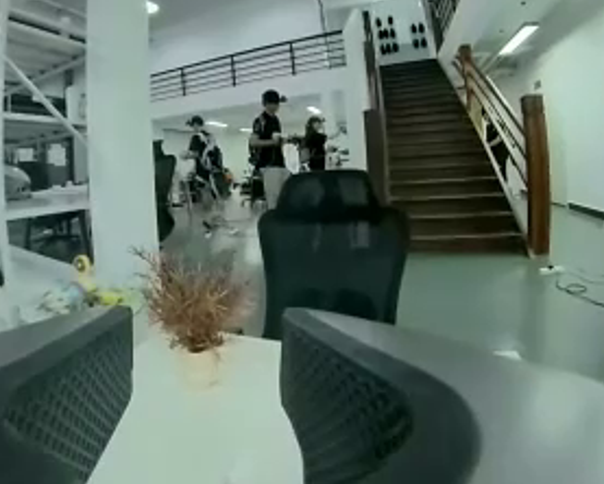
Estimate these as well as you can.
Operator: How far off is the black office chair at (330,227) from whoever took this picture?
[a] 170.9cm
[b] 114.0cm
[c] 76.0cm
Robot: b
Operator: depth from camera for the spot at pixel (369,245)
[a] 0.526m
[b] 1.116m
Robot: b
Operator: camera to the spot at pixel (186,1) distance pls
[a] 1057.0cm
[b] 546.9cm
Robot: b
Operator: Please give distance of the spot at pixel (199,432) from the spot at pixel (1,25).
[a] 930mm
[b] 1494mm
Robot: b
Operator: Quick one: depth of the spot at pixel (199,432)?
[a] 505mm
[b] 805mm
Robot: a
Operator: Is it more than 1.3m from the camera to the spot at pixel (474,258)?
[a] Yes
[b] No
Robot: a
